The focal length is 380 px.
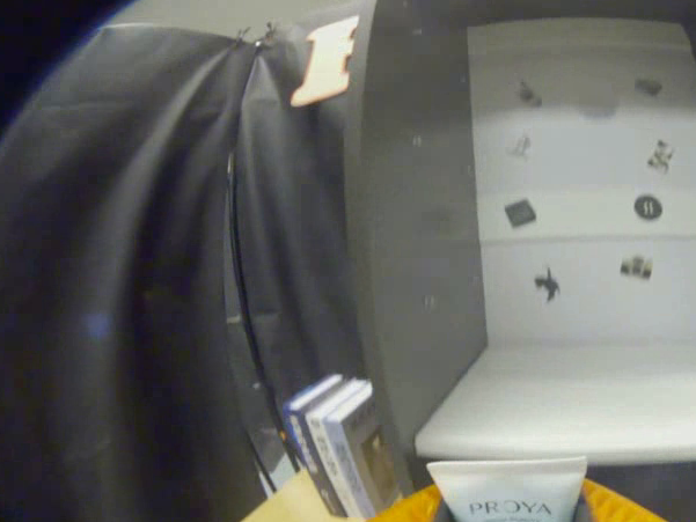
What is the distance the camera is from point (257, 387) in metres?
0.82

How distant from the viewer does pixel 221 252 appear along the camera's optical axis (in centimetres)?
83.2

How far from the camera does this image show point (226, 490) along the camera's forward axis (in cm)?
77.6

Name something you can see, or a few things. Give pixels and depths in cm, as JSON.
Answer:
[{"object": "white shelf", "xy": [621, 404], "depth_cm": 20.8}, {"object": "grey cabinet", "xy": [411, 196], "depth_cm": 30.0}]

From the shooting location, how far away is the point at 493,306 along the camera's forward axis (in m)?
0.44

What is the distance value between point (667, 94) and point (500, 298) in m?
0.39

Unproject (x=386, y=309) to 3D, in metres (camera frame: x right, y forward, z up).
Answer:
(0.025, 0.251, -0.037)

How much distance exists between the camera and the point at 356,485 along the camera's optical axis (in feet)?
1.56

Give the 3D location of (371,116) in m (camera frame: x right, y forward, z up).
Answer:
(0.006, 0.252, 0.115)

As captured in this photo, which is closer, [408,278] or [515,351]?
[408,278]

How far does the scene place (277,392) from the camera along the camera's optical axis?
2.620 ft

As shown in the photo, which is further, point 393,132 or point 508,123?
point 508,123

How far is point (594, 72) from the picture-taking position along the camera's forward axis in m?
0.37

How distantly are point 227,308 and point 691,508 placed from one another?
3.038 ft

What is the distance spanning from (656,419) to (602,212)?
29.2cm

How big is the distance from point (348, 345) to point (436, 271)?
1.427 ft

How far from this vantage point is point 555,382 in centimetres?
28.1

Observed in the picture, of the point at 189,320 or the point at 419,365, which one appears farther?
the point at 189,320
